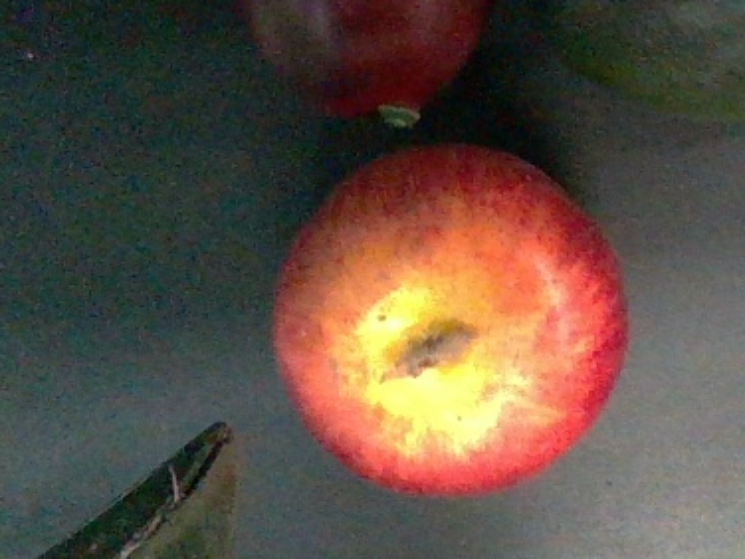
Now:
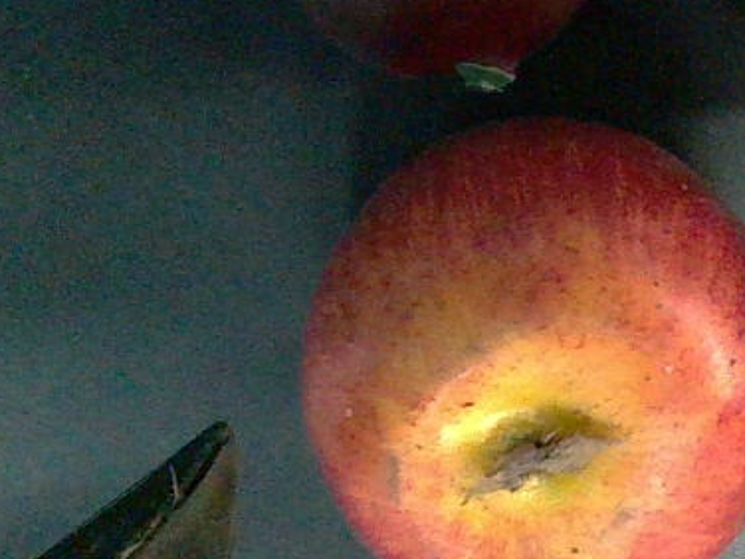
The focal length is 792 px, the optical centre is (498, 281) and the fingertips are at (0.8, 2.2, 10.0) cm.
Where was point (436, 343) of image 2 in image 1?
[360, 277]
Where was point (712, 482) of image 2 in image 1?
[548, 364]
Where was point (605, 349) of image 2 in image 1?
[468, 274]
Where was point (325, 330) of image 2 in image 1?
[288, 281]
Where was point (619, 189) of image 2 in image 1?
[479, 175]
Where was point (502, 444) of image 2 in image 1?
[405, 344]
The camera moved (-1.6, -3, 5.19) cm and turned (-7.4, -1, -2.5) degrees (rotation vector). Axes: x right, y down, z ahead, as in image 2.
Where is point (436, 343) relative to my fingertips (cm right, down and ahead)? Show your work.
In image 1: (360, 277)
Lens distortion: small
With the camera's turn undone = (360, 277) rotated by (7.4, 1, 2.5) degrees = (376, 168)
Parallax in y = 168 - 343 = -175 px
Pixels from centre = 168 - 281 = -113 px
Depth = (focal length * move down - pixels from centre * move ahead) / parallax = (792 * (-3) - (-113) * 5.19) / (-175) = (-2376 - (-586.47)) / (-175) = -1789.53 / (-175) = 10.2 cm
Right of the camera = (x - centre x) * depth / focal length = (436 - 498) * 10.2 / 792 = -0.8 cm
Down from the camera = (y - centre y) * depth / focal length = (343 - 281) * 10.2 / 792 = 0.8 cm
From the fingertips = (right, down, depth) - fingertips = (-0.8, 0.8, 10.2) - (0.8, 2.2, 10.0) = (-1.6, -1.4, 0.2) cm
If I closed now, would that point be between the fingertips? maybe
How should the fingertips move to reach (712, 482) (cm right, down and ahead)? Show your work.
In image 1: (548, 364)
Lens distortion: small
With the camera's turn undone = (548, 364) rotated by (7.4, 1, 2.5) degrees = (560, 264)
Parallax in y = 264 - 482 = -218 px
Pixels from centre = 264 - 281 = -17 px
Depth = (focal length * move down - pixels from centre * move ahead) / parallax = (792 * (-3) - (-17) * 5.19) / (-218) = (-2376 - (-88.23)) / (-218) = -2287.77 / (-218) = 10.5 cm
Right of the camera = (x - centre x) * depth / focal length = (712 - 498) * 10.5 / 792 = 2.8 cm
Down from the camera = (y - centre y) * depth / focal length = (482 - 281) * 10.5 / 792 = 2.7 cm
From the fingertips = (right, down, depth) - fingertips = (2.8, 2.7, 10.5) - (0.8, 2.2, 10.0) = (2.0, 0.5, 0.5) cm
If I closed now, would that point be between the fingertips? maybe
